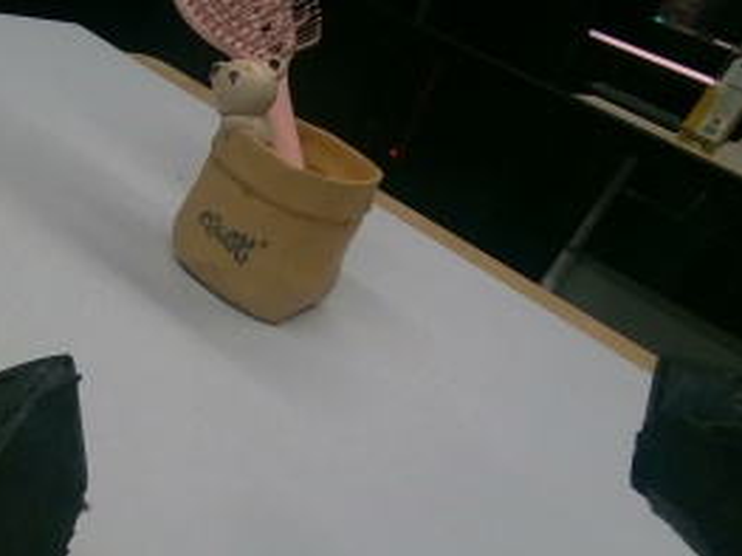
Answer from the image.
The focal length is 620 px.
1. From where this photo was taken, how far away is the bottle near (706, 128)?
111.3 cm
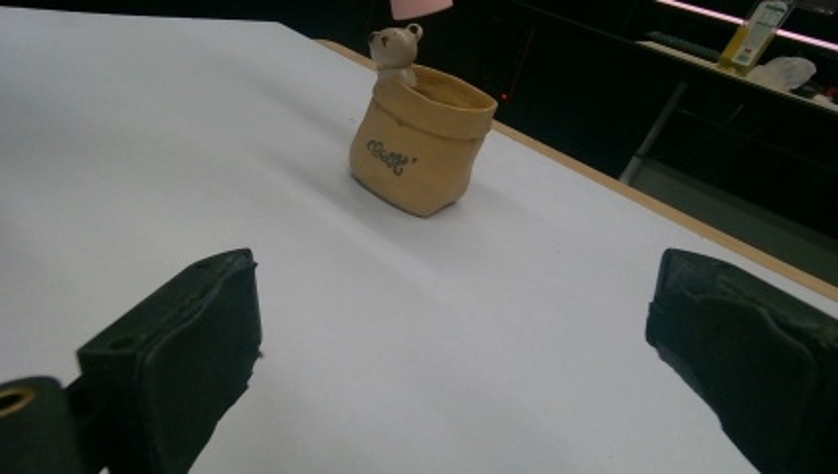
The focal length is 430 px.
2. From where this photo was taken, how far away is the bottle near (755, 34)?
101.1 cm
